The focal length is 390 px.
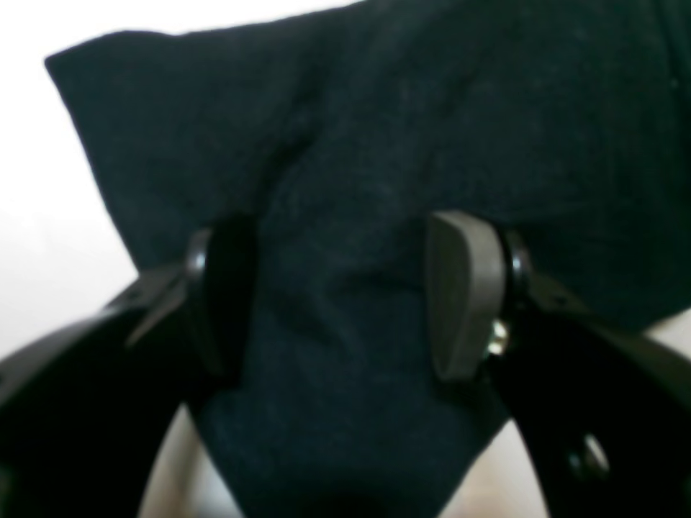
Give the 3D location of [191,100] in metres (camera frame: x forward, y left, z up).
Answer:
(0.104, 0.041, 0.042)

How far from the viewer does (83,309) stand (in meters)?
0.10

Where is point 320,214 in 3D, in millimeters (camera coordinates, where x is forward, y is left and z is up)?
(109, 7, 12)

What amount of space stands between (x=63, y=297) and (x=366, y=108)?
9.8cm

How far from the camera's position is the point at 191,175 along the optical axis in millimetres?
104

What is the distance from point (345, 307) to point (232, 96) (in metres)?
0.07

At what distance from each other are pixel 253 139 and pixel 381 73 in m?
0.04

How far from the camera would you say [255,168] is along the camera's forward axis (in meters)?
0.11

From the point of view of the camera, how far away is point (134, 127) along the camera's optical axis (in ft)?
0.33

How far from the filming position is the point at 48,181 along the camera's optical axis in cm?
10.4

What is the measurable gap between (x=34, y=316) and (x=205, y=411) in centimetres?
5.2

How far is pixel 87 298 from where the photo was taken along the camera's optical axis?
106mm

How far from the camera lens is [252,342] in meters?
0.10

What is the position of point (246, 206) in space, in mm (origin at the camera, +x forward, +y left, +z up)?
(107, 27, 14)

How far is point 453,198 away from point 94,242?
10.2 centimetres

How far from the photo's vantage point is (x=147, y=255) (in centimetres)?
10.2

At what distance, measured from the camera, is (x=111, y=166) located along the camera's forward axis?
3.98 inches

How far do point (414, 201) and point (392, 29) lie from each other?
0.05 meters
